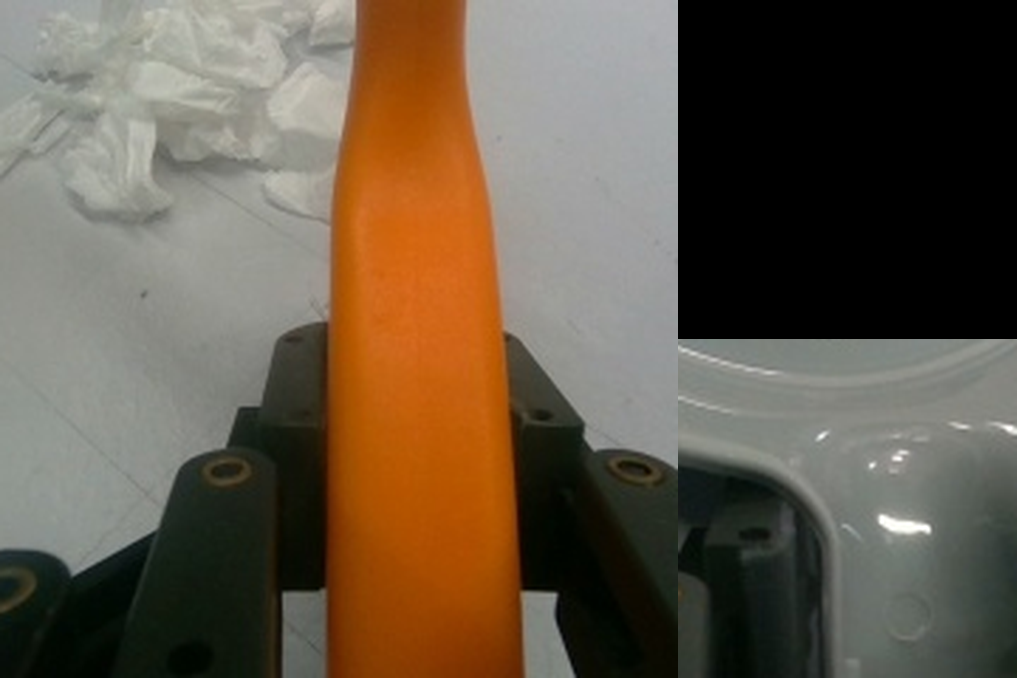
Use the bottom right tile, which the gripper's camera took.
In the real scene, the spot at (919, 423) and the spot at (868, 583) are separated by 2.6 cm, point to point.
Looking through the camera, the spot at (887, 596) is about 9.2 cm away.
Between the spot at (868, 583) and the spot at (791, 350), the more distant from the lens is the spot at (791, 350).
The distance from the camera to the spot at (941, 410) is 10.7 cm.
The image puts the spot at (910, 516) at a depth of 9.7 cm.
